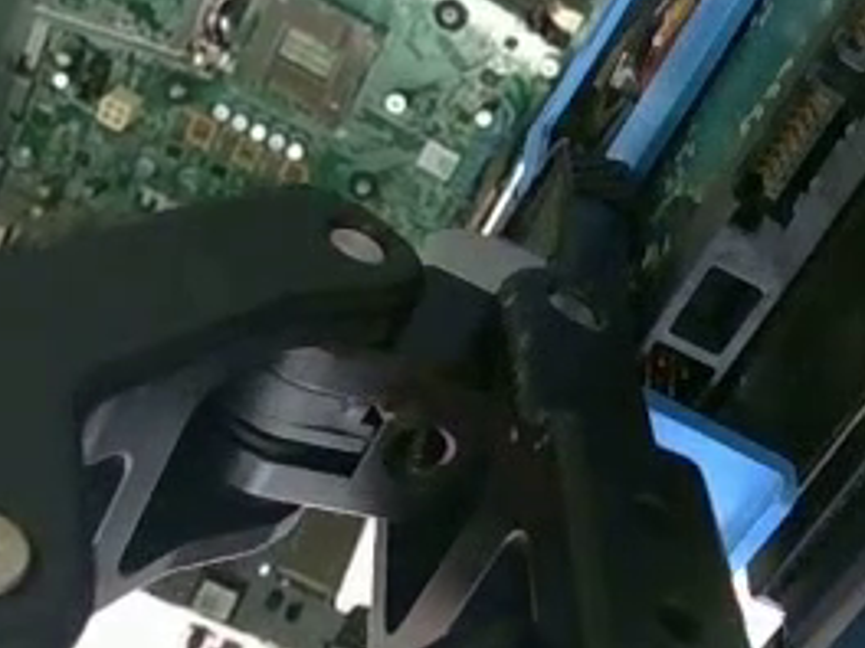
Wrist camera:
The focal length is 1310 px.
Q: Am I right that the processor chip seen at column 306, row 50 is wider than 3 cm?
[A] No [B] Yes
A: [B] Yes
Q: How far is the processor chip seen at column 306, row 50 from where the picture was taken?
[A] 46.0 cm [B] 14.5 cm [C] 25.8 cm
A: [A] 46.0 cm
